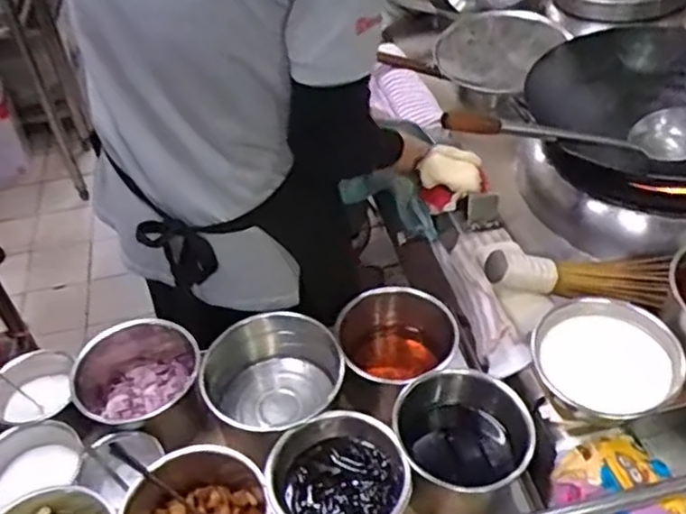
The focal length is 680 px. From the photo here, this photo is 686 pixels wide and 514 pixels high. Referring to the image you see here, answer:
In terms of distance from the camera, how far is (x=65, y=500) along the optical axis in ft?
2.539

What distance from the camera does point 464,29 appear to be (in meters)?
1.627

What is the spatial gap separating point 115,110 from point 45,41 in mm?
1593

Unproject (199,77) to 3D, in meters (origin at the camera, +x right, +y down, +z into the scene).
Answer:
(-0.148, -0.186, 0.705)

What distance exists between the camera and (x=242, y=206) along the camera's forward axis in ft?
2.858

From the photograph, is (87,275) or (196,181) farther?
(87,275)

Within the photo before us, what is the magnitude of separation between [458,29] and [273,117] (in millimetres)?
1014

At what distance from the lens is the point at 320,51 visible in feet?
2.175

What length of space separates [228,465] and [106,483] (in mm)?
159

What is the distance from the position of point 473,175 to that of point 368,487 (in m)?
0.560

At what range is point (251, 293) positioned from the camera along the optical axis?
0.963 meters

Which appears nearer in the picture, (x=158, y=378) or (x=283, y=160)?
(x=283, y=160)

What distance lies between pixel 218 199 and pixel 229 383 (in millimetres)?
261

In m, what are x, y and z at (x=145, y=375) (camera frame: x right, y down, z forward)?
(-0.275, 0.166, 0.952)

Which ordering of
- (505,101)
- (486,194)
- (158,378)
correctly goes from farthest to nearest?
(505,101) > (486,194) > (158,378)

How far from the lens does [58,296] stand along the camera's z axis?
2.461 m

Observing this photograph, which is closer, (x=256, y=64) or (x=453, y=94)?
(x=256, y=64)

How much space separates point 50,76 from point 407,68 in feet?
4.857

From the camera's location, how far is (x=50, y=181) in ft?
8.481

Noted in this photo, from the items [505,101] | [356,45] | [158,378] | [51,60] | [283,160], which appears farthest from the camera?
[51,60]

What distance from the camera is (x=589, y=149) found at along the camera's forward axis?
1094 millimetres

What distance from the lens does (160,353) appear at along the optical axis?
0.980 metres

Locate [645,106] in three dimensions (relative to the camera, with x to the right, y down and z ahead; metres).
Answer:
(0.524, -0.260, 1.179)
